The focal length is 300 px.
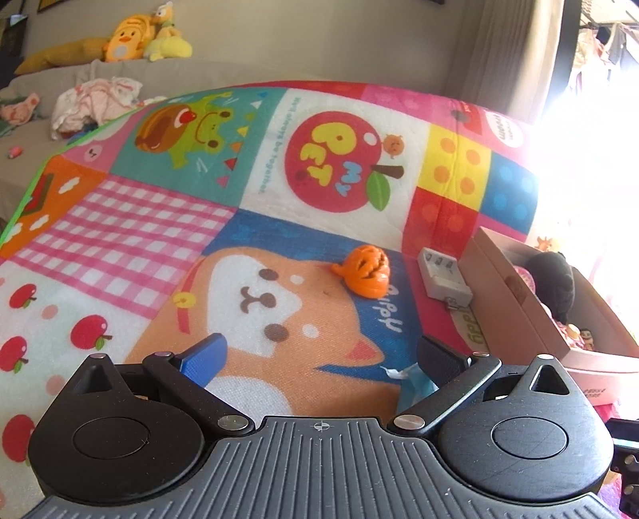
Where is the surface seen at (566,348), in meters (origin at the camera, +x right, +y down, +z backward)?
(0.165, 0.056, -0.141)

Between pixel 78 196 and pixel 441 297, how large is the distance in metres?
0.43

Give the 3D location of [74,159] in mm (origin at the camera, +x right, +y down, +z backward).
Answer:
(-351, -150, -299)

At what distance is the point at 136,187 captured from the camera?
1.027 ft

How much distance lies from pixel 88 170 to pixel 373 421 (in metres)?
0.44

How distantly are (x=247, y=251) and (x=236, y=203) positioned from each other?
9.4 cm

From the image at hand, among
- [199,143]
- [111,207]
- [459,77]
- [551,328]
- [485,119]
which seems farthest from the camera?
[459,77]

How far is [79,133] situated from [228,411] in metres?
1.04

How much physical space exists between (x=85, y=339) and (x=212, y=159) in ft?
0.85

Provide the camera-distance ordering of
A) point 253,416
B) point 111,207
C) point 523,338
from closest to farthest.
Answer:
point 253,416, point 523,338, point 111,207

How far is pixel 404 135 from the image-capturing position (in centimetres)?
34.6

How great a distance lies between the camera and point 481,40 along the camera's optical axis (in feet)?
2.08

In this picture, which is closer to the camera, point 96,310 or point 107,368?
point 107,368

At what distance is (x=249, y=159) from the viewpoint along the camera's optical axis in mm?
336

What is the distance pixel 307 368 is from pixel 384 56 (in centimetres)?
119.2

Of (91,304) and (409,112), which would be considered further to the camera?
(409,112)

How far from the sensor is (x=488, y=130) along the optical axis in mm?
357

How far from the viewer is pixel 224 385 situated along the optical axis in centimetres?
15.1

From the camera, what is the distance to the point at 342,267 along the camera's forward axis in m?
0.27

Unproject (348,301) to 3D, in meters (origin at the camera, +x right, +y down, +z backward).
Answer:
(0.024, 0.031, -0.243)

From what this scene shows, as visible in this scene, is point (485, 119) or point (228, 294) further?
point (485, 119)

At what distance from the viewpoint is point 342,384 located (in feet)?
0.57

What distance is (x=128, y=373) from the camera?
76mm
